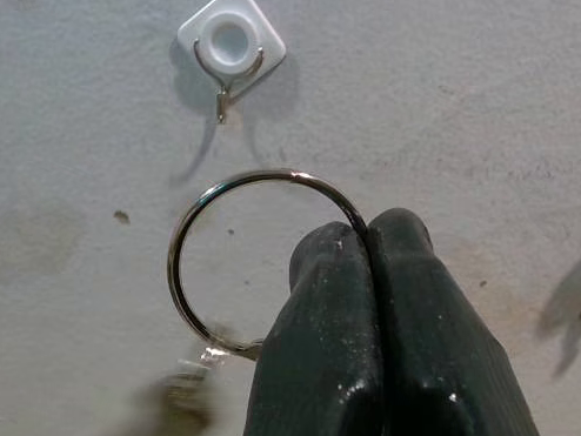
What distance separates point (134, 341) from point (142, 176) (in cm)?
9.8

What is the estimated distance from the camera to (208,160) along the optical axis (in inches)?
9.41

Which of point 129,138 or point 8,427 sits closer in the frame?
point 129,138

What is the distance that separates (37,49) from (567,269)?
0.936ft

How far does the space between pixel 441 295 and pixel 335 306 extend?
0.015m

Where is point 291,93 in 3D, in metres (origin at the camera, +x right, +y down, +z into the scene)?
(0.000, -0.059, 0.225)

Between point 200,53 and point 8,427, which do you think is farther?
point 8,427

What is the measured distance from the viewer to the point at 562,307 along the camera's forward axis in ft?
0.836

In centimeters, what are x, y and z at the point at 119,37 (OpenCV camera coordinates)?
(-7.8, -8.3, 22.0)

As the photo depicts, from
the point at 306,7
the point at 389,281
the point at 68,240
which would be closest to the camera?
the point at 389,281

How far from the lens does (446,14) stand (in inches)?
8.15

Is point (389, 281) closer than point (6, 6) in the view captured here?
Yes

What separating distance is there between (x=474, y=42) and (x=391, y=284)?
0.179m

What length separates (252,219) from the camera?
249 millimetres

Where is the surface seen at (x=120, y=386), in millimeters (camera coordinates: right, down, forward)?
(-101, 100, 291)

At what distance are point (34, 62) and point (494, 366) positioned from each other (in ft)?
0.784

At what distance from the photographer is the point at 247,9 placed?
0.212 metres

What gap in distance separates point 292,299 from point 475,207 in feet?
0.628

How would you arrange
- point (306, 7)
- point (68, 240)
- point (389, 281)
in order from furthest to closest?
1. point (68, 240)
2. point (306, 7)
3. point (389, 281)

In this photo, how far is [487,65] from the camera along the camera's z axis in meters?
0.213

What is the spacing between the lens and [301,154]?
23.5cm

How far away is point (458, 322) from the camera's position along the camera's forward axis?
0.063 metres

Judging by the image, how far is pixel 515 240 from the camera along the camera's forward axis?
24.3 centimetres
